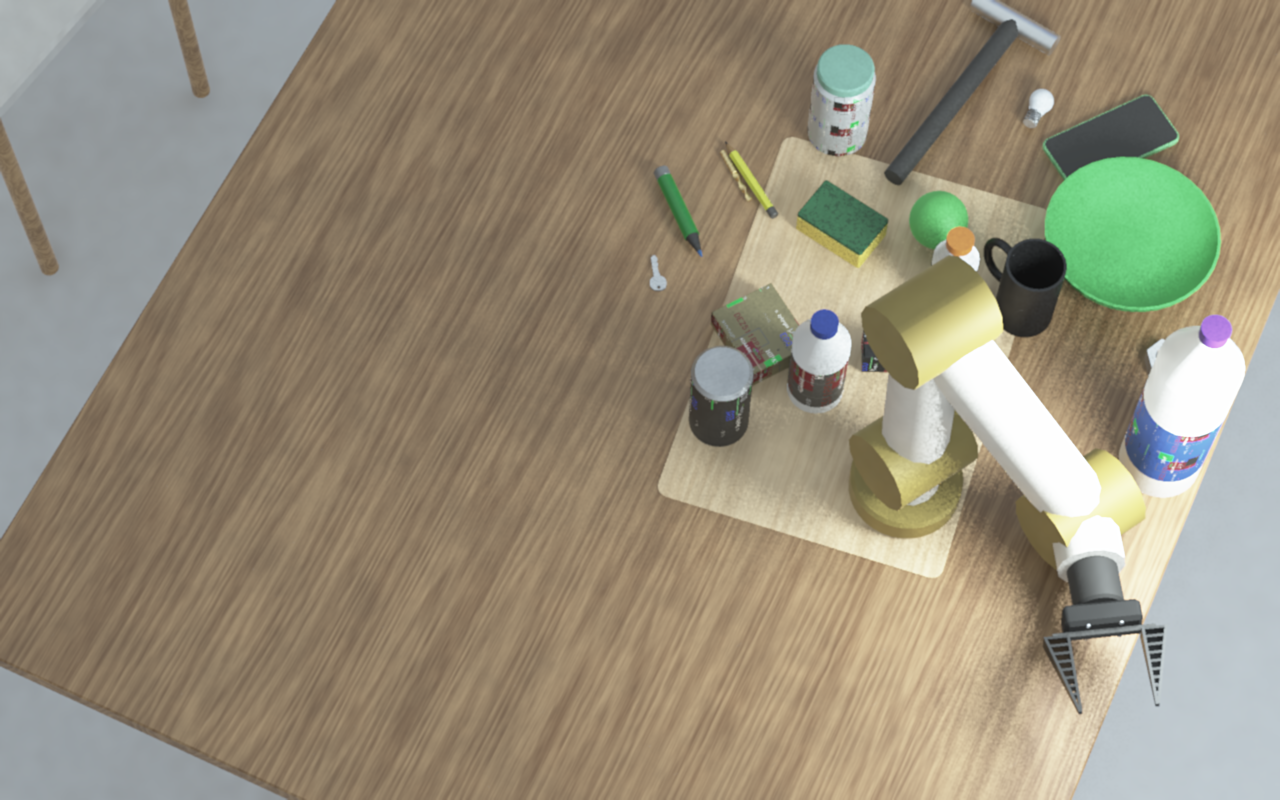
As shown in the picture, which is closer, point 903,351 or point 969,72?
point 903,351

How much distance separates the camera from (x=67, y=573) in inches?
110.66

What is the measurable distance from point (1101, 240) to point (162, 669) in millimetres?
1150

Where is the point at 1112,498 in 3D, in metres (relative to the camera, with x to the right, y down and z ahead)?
(0.493, 0.103, 2.743)

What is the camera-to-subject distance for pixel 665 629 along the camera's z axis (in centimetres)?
278.7

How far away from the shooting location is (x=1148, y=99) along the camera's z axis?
3073 mm

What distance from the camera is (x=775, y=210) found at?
3.001 m

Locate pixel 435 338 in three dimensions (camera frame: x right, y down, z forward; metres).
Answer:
(-0.228, -0.069, 2.938)

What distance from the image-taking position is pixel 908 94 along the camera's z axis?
308.4 cm

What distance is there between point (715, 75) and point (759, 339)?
37.0 centimetres

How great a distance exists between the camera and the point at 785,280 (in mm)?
2972

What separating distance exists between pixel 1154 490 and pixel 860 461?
333mm

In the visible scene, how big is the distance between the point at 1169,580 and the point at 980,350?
1350 mm

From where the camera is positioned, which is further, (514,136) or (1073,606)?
(514,136)

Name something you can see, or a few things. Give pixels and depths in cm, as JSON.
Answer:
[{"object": "bottle", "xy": [818, 363], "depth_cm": 279.7}, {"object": "can", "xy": [720, 396], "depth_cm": 277.1}]

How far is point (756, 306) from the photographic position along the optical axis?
292.3 centimetres

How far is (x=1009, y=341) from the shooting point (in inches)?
115.72

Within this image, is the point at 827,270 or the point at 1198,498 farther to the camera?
the point at 1198,498
